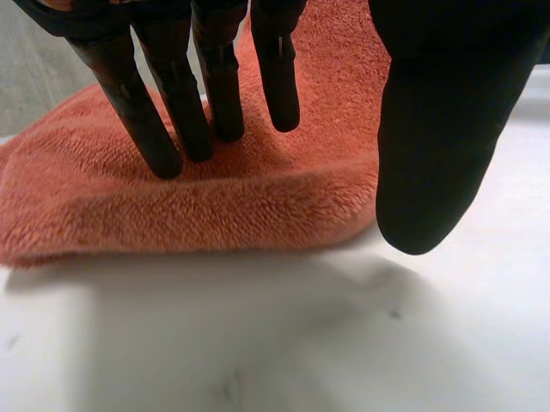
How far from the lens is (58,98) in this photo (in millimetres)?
589

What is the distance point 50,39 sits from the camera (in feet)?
1.837

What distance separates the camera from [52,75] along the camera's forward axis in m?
0.575

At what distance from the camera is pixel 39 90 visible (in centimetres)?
56.9

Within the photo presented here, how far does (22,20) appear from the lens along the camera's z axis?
1.748ft

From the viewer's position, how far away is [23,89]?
55.7 cm

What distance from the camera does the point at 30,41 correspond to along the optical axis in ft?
1.787
